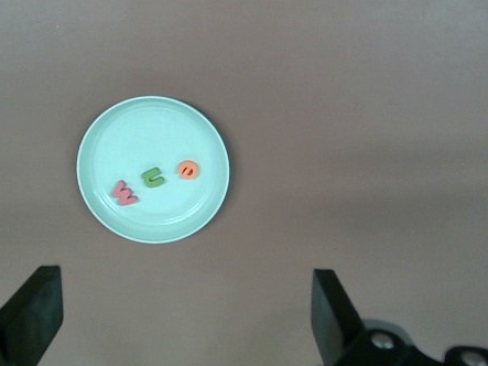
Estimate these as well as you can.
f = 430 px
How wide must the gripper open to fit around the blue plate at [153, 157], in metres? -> 0.198m.
